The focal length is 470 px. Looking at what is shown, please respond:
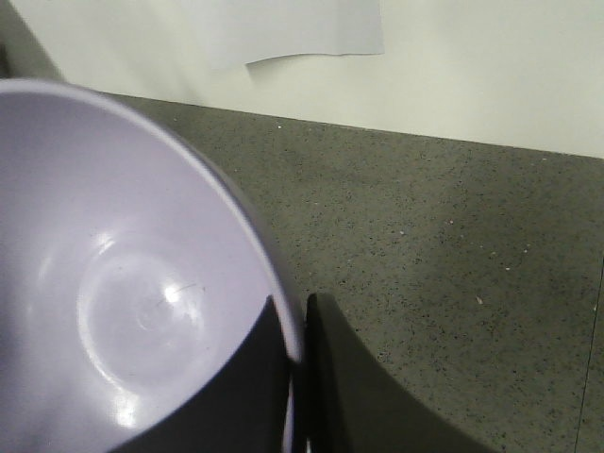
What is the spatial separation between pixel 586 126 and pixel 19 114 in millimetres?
482

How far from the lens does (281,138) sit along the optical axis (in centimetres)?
62.2

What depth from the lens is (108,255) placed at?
155 millimetres

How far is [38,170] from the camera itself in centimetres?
13.8

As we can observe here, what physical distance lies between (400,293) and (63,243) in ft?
1.140

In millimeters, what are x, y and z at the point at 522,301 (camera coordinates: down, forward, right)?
(81, 414, 192)

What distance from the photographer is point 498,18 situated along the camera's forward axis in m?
0.405

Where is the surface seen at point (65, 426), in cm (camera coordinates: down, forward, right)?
(7.0, 15.1, -7.6)

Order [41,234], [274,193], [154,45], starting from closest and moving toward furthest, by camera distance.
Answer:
[41,234]
[274,193]
[154,45]

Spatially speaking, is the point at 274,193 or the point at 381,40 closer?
the point at 381,40

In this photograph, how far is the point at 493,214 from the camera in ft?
1.545

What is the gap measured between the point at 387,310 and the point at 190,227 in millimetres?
334

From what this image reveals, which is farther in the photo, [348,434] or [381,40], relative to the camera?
[381,40]

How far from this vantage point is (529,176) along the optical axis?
486 millimetres

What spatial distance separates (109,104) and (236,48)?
1.488 ft

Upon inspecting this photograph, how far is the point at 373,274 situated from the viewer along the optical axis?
46.8cm

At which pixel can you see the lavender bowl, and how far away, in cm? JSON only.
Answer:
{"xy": [114, 284], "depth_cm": 15.6}

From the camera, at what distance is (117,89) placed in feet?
2.559
